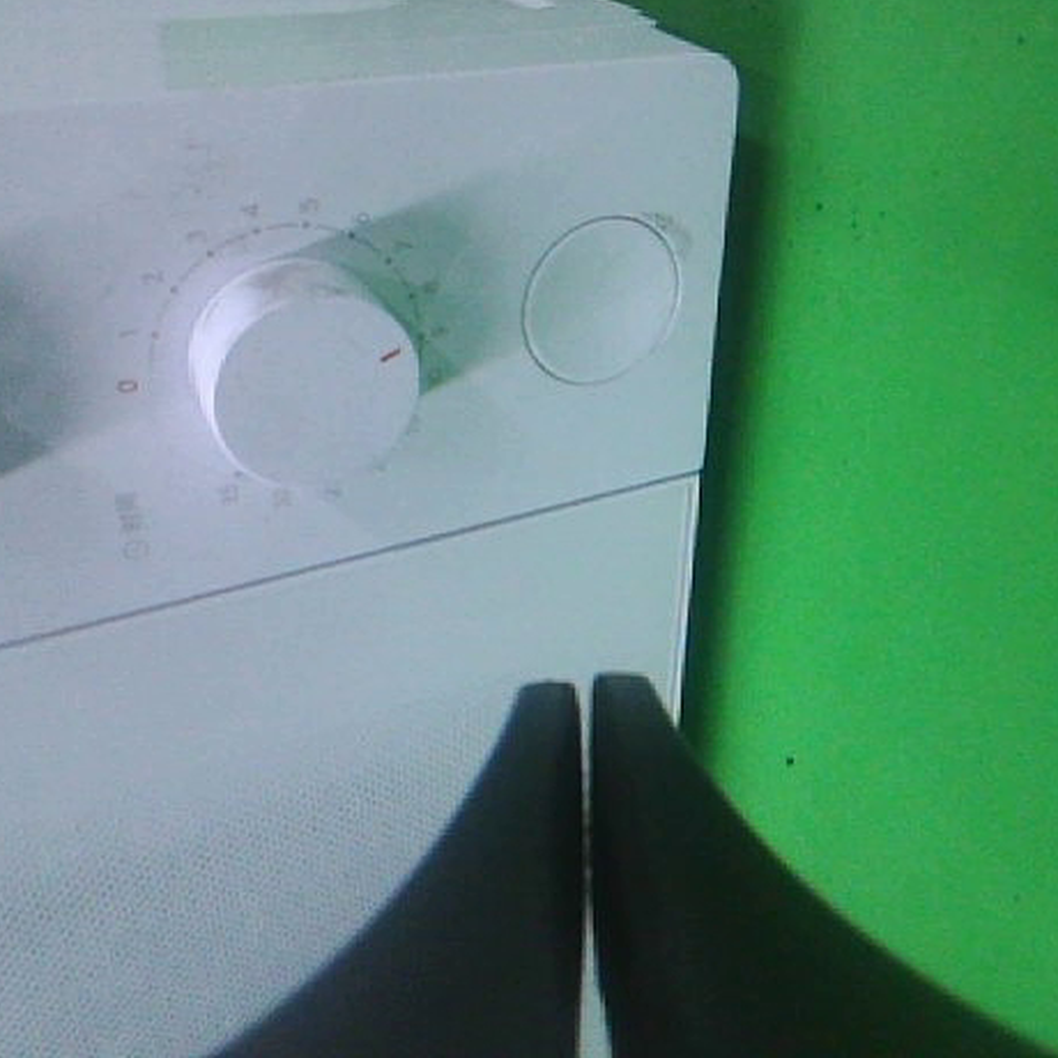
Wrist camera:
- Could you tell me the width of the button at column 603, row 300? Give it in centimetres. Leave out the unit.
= 3.4
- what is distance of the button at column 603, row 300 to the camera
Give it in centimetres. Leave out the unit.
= 22.6
